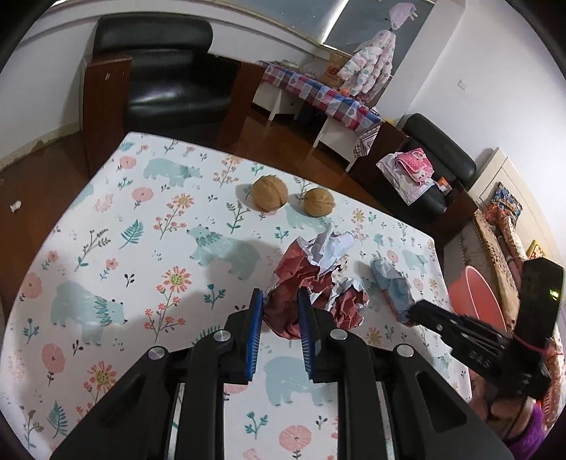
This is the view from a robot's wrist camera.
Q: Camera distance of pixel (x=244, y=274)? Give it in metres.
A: 0.173m
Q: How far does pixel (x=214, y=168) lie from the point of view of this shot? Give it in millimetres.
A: 236mm
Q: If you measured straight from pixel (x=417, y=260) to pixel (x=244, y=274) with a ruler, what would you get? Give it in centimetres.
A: 27.4cm
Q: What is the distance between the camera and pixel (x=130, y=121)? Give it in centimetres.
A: 60.3cm
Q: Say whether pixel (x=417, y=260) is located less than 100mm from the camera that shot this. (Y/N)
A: N
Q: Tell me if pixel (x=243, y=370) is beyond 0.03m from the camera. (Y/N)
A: Y
